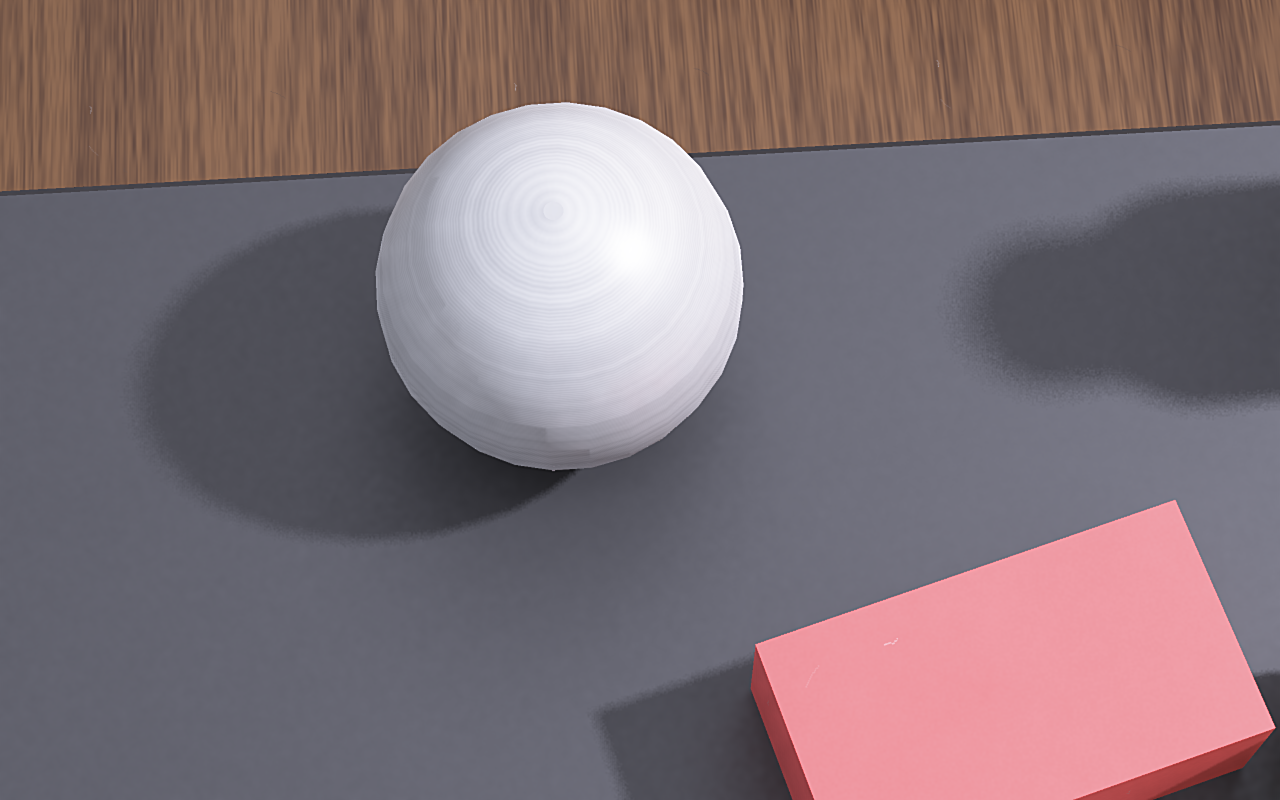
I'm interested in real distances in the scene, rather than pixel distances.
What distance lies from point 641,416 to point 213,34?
106.4 cm

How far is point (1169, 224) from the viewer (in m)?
0.565

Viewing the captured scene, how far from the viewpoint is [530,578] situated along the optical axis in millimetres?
541

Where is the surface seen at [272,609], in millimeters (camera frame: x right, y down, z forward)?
(-69, 39, 539)

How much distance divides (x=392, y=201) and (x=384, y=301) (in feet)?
0.194

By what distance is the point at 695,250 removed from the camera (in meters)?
0.503

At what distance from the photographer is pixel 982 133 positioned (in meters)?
1.505

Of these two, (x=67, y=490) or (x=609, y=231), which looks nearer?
(x=609, y=231)

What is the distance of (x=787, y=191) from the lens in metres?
0.568

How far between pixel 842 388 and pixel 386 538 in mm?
92

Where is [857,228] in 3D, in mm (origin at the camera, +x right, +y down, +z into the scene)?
(43, -34, 565)

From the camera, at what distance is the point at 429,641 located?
53.7 cm

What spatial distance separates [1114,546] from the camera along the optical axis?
511 millimetres

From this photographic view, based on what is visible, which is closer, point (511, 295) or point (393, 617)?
point (511, 295)

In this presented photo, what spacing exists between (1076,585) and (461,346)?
0.116 m

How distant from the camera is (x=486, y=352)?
497mm

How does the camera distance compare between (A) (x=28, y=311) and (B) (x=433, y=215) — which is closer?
(B) (x=433, y=215)
